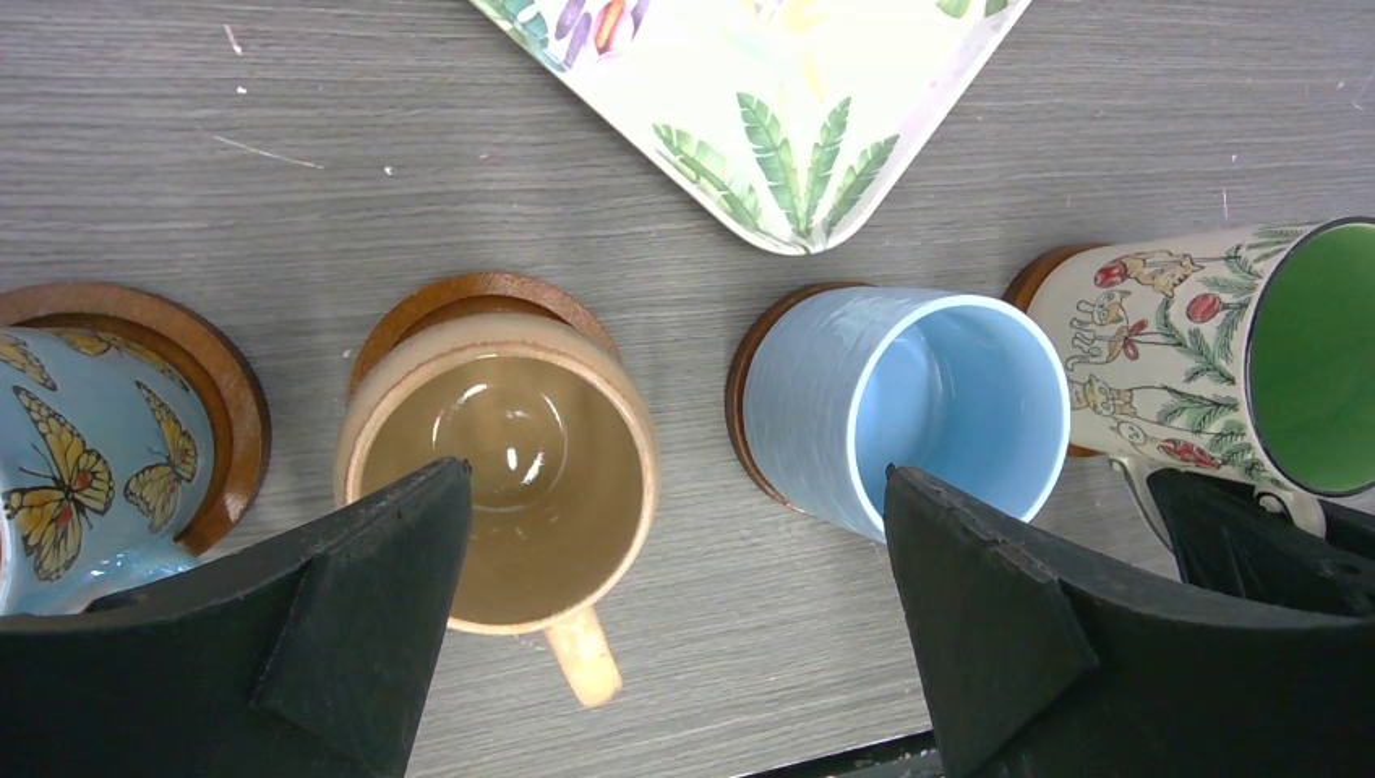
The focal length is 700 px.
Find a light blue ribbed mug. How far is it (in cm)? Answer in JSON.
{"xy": [947, 396], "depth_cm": 31.4}
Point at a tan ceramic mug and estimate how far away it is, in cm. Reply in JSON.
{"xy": [493, 388], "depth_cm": 27.7}
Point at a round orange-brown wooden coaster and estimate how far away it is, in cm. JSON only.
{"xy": [112, 308], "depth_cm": 24.1}
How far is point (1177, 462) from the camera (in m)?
0.288
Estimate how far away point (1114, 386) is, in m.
0.287
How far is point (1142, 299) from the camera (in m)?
0.275
